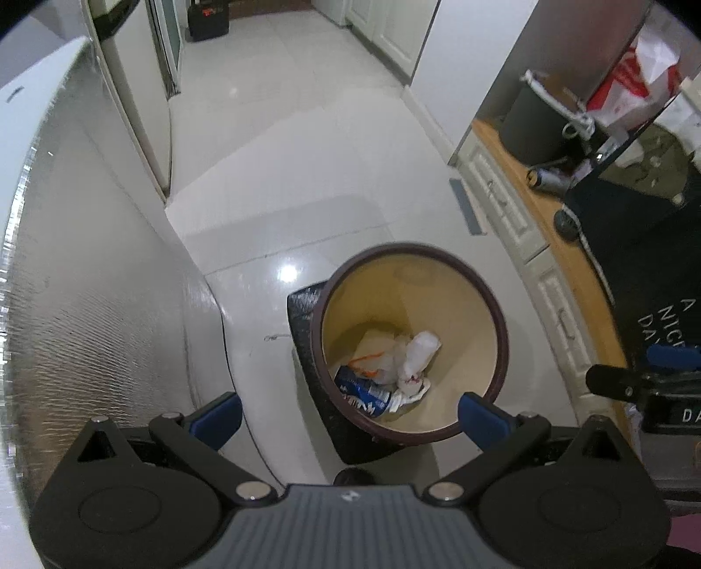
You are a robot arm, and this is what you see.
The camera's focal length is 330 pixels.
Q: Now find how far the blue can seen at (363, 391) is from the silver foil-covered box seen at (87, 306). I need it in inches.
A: 17.3in
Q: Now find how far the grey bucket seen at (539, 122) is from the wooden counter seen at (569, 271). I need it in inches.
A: 18.0in
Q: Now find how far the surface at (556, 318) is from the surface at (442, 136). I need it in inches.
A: 32.0in
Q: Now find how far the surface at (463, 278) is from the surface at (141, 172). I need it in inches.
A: 20.1in
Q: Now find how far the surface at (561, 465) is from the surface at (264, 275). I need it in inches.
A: 36.4in
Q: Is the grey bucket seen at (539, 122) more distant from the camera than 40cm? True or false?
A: true
